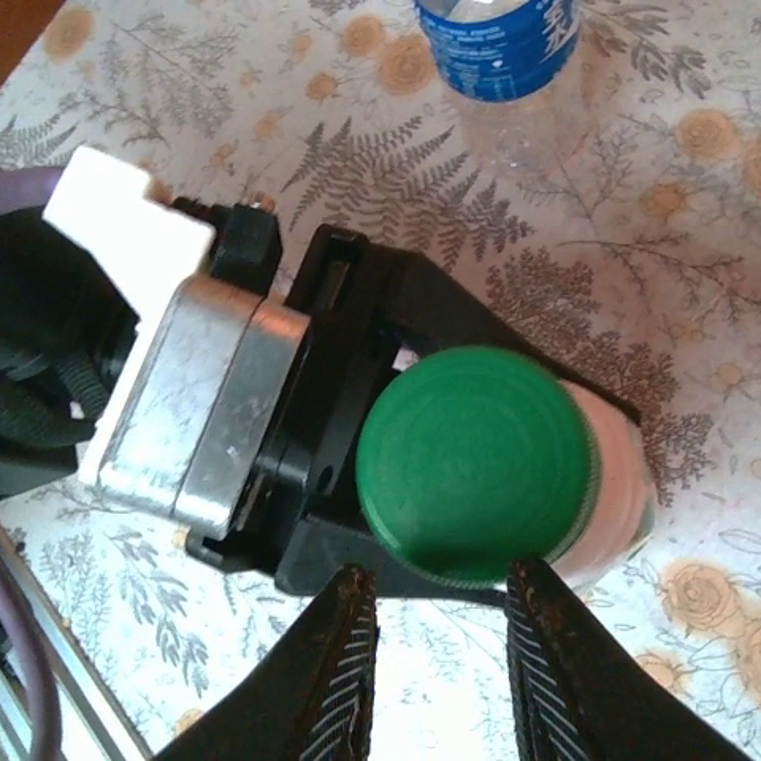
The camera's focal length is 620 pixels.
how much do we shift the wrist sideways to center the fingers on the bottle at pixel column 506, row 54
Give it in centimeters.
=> right by 2.7 centimeters
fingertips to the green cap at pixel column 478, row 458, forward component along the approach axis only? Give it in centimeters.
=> about 1.1 centimeters
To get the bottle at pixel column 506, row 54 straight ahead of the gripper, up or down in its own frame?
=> up
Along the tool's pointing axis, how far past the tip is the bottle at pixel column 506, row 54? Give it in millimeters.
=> about 192 millimeters
